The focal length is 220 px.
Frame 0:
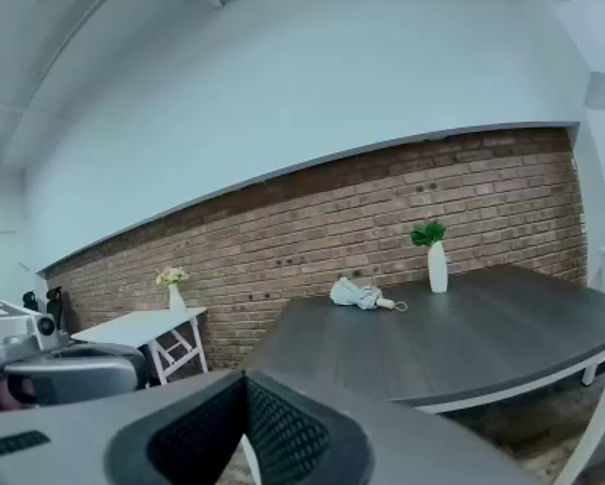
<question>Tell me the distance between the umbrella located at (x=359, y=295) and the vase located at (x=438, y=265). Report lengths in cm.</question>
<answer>35 cm</answer>
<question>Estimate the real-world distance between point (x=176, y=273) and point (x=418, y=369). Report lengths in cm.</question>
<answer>133 cm</answer>
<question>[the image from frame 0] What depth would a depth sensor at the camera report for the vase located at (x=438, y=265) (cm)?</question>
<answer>89 cm</answer>
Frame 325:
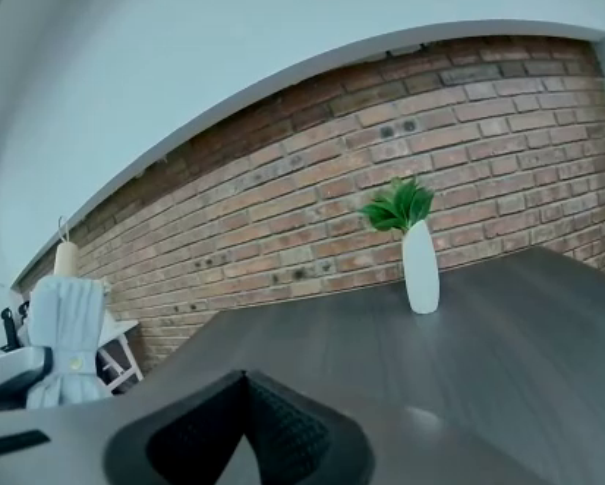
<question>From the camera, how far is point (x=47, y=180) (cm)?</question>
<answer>78 cm</answer>
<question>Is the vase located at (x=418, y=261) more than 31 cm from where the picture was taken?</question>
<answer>yes</answer>
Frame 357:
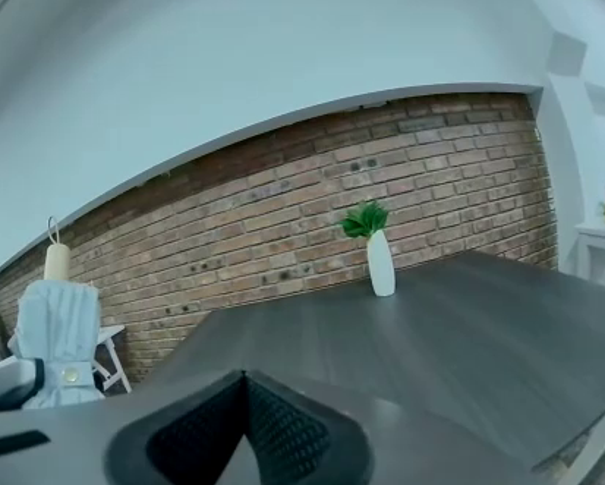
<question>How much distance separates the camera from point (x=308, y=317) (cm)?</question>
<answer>68 cm</answer>
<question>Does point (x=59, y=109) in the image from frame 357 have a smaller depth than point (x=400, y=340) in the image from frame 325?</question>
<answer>no</answer>
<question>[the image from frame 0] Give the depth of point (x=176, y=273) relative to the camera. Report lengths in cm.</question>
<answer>124 cm</answer>
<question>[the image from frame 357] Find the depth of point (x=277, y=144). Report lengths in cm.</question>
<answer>89 cm</answer>
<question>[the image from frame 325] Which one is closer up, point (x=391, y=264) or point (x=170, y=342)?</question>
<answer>point (x=391, y=264)</answer>
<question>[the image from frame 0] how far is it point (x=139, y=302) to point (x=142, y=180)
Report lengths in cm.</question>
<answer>100 cm</answer>
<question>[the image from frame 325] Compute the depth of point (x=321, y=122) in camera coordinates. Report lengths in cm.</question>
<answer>68 cm</answer>
